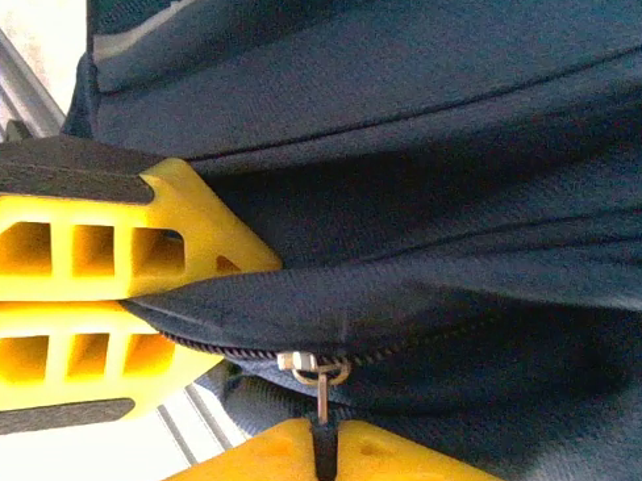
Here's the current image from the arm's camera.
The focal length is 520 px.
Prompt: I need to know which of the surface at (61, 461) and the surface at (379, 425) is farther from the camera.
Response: The surface at (61, 461).

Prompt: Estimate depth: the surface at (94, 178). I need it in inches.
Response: 3.7 inches.

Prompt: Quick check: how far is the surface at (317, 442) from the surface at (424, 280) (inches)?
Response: 1.2 inches.

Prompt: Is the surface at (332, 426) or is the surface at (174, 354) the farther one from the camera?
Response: The surface at (174, 354).

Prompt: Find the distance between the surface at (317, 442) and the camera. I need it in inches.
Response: 3.3 inches.

